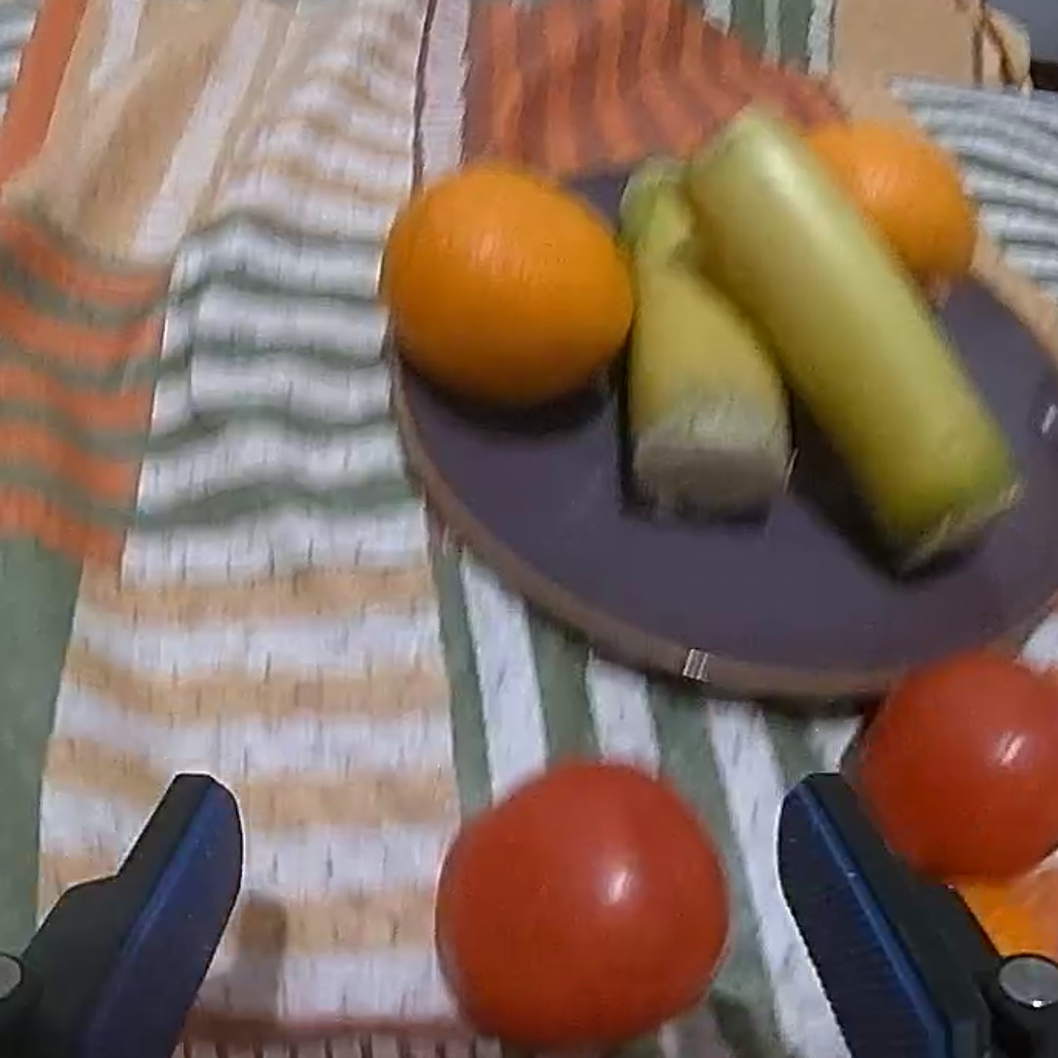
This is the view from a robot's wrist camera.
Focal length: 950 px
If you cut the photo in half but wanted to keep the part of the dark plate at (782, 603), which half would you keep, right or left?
right
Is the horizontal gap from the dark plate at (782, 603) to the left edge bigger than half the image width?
yes
